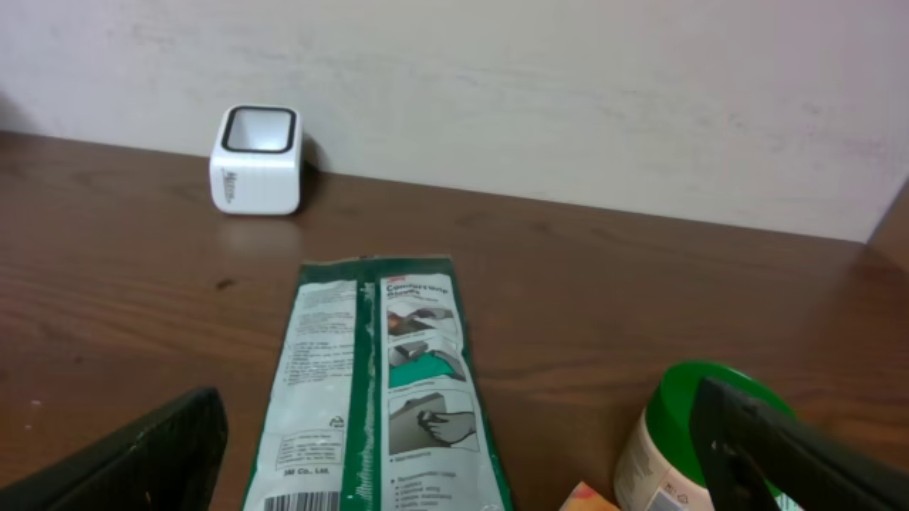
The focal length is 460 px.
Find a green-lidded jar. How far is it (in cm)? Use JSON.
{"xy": [671, 412], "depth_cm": 21.7}
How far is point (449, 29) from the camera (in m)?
0.527
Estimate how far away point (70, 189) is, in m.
0.501
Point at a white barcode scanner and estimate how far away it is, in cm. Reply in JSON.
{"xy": [254, 161], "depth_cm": 47.3}
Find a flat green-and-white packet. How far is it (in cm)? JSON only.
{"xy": [381, 398], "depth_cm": 27.8}
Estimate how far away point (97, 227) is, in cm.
44.2
